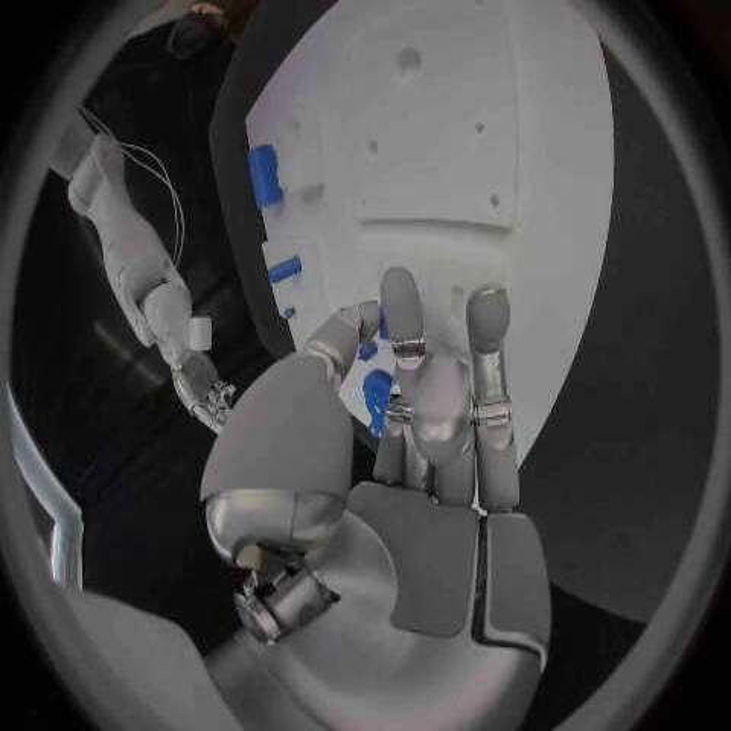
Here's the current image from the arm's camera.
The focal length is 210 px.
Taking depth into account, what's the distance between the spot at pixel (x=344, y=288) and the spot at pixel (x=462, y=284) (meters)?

Approx. 0.121 meters

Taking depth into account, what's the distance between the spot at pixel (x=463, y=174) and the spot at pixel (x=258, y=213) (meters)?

Approx. 0.329 meters

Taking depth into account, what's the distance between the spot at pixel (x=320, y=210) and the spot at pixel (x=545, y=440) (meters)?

Approx. 0.255 meters

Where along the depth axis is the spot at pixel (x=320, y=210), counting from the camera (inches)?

Approx. 7.1 inches

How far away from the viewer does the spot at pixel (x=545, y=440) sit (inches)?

Approx. 4.9 inches

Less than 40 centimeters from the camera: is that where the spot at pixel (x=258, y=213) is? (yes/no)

Yes

